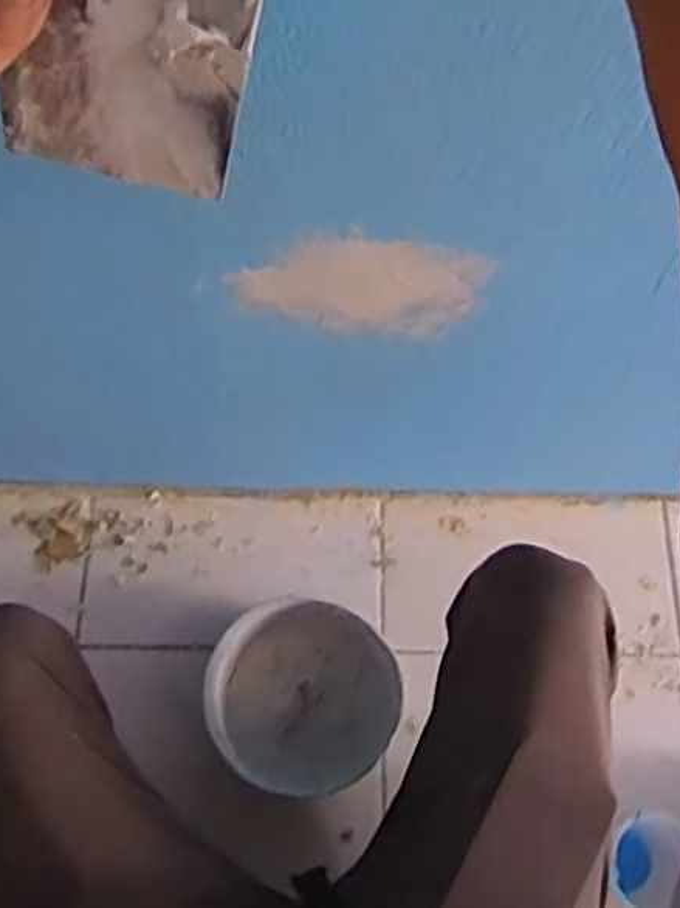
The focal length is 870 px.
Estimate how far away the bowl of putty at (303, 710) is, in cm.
88.1
